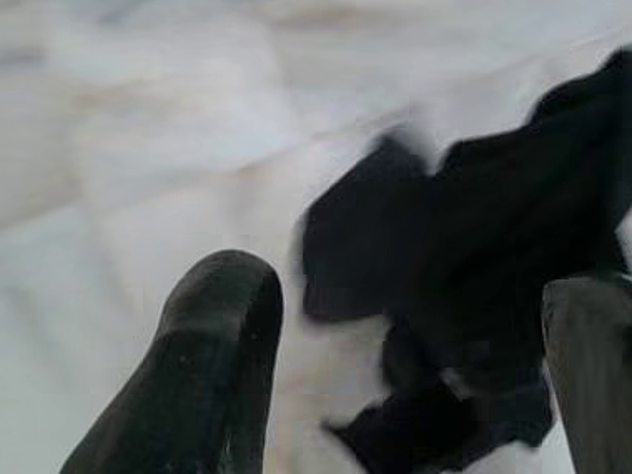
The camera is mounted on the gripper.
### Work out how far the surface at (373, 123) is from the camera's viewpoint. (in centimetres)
Roughly 81.4 cm.

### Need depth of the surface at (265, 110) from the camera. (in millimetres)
Estimated at 827 mm.

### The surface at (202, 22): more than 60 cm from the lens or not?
Yes

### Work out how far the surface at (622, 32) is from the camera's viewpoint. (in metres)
0.820 m.

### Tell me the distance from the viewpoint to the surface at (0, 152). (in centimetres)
I'd estimate 84.5 cm.

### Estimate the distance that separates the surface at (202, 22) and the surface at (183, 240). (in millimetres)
Close to 282 mm.

